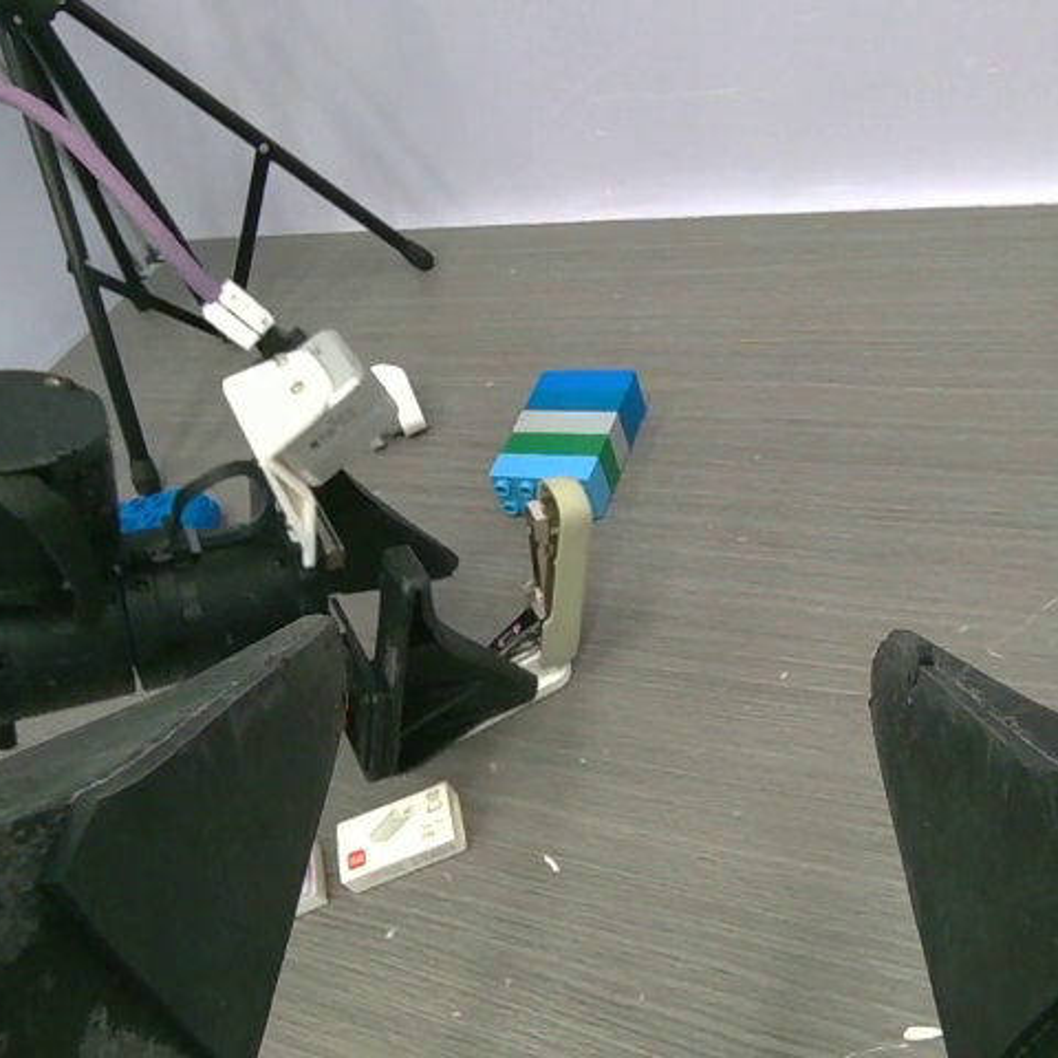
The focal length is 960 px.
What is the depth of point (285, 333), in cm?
33.1
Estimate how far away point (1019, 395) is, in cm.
53.7
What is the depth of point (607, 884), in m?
0.405
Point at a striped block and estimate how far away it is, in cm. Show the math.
Pixel: (580, 419)
Endpoints: (519, 420), (624, 465)
Span in pixels = √((624 - 519)² + (465 - 420)²) = 114 px
Physical span ≈ 7.1 cm
Depth = focal length · physical span / span in pixels = 960 · 7.1 / 114 = 59.8 cm
